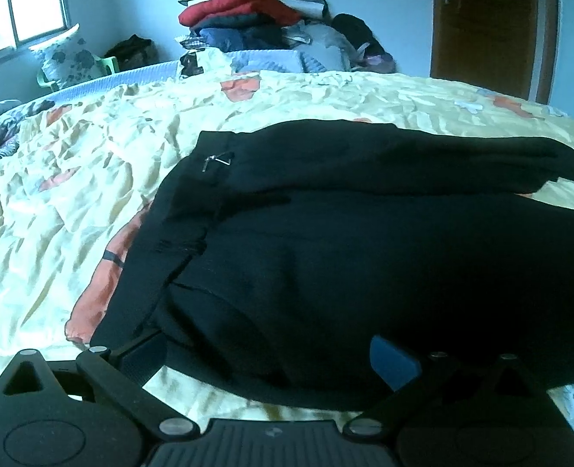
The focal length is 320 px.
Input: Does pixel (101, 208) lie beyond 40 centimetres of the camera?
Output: no
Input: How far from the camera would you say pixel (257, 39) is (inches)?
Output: 61.6 inches
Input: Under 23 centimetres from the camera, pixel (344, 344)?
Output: yes
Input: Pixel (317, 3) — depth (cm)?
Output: 167.9 centimetres
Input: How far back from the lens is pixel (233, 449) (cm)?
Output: 5.0 centimetres
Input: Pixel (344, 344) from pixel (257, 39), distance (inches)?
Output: 71.5 inches
